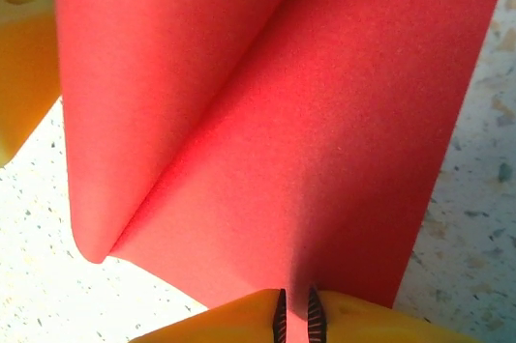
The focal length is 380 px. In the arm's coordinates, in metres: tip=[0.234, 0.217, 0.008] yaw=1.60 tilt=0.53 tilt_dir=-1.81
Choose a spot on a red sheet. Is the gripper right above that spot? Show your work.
Red sheet: at (265, 83)
Spot straight below the gripper: (301, 304)
Offset right in the picture ≈ -0.006 m
Offset up in the picture ≈ 0.054 m
Picture right, in the arm's axes = (cos(yaw), sin(yaw)) = (cos(1.60), sin(1.60)) = (-0.029, 1.000)
Picture up, in the arm's axes = (-sin(yaw), cos(yaw)) = (-1.000, -0.029)
Move = offset right * picture right + offset up * picture up = -0.006 * (-0.029, 1.000) + 0.054 * (-1.000, -0.029) = (-0.054, -0.008) m
Goal = tip + move = (0.234, 0.217) + (-0.054, -0.008) = (0.180, 0.209) m
Length of the move = sqrt((-0.054)^2 + (-0.008)^2) = 0.055 m
Lined up (within 0.02 m)? 0.055 >= 0.02, so no
